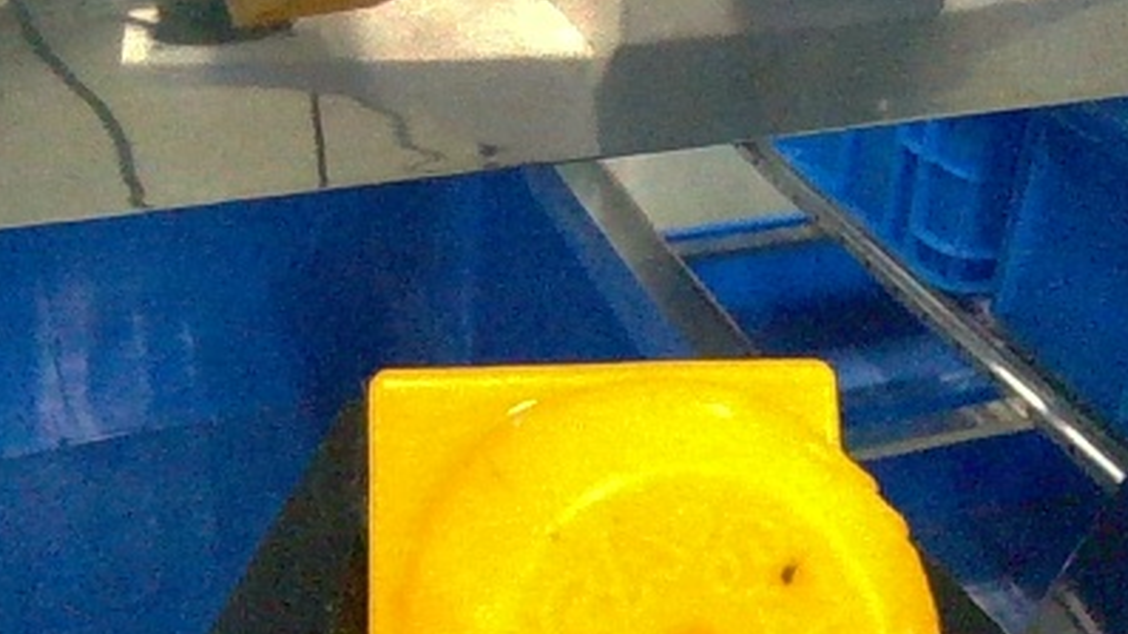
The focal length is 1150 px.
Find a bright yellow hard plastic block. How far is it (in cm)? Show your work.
Pixel: (652, 612)
Endpoints: (399, 605), (933, 605)
Apparent size = 933 − 399 = 534 px
True size ≈ 3.0 cm
Depth = focal length × true size / apparent size = 1150 × 3.0 / 534 = 6.5 cm
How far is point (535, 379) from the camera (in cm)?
7.6
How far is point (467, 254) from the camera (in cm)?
62.7
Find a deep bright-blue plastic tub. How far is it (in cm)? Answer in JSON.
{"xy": [4, 447], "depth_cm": 61.8}
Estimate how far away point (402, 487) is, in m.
0.075
